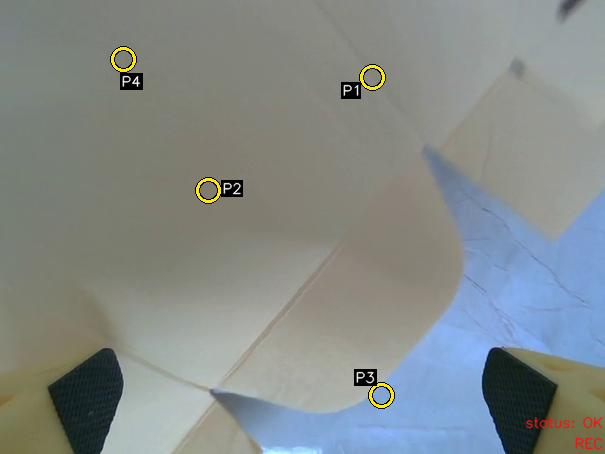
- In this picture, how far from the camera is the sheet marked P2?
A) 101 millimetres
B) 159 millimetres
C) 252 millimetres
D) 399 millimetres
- A
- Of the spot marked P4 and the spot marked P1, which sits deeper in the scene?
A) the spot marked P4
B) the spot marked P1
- B
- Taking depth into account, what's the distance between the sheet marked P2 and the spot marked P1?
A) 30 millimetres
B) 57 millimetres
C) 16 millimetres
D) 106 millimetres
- B
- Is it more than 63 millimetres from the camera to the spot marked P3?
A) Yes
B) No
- A
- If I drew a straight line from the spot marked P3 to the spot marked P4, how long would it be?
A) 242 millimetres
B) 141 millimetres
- B
